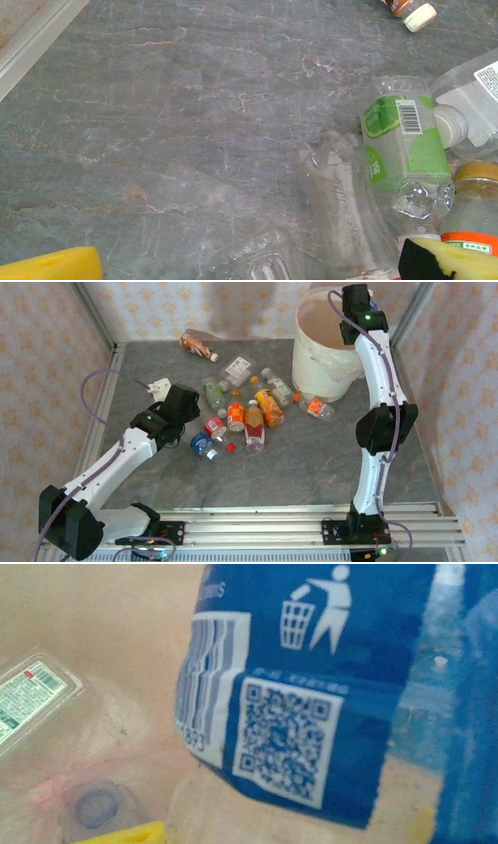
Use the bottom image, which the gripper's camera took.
TCP approach offset of the bin at (107, 577): 12.3 cm.
TCP approach offset of the white label at (35, 696): 16.7 cm.
the white label at (35, 696) lateral offset from the jaws: Left: 19.2 cm.
sideways offset of the bin at (107, 577) from fingertips: Left: 9.6 cm.
the bin at (107, 577) vertical alignment error from the gripper's centerline, hand camera: Up: 5.0 cm.
